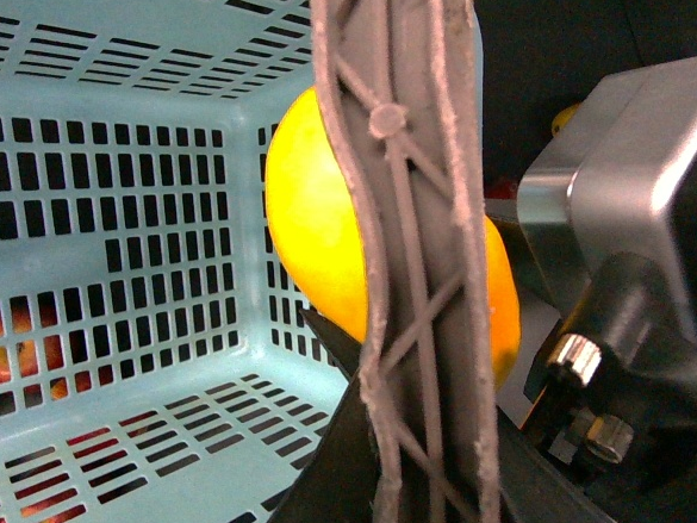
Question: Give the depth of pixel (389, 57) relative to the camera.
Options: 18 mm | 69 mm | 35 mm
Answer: 69 mm

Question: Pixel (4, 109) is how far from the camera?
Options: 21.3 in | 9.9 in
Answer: 9.9 in

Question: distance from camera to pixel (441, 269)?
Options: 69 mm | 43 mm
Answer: 69 mm

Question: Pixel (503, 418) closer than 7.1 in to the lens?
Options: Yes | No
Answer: Yes

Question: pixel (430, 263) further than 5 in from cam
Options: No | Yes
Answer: No

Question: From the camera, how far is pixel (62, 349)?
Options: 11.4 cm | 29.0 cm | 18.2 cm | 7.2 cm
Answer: 29.0 cm

